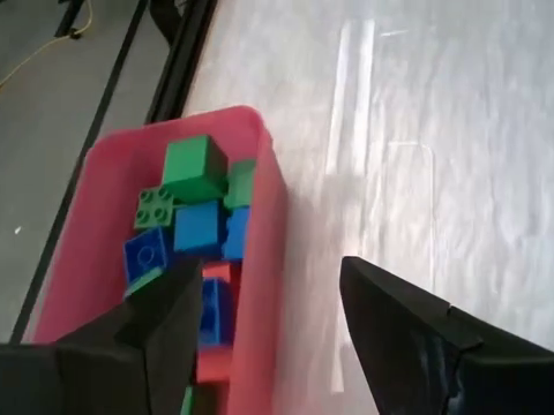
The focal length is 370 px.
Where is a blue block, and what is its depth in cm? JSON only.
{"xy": [217, 317], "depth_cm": 19.3}
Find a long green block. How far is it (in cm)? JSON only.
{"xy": [238, 200], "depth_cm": 23.1}
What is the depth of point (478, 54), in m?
0.23
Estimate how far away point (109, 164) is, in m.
0.26
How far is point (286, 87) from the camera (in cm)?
29.1
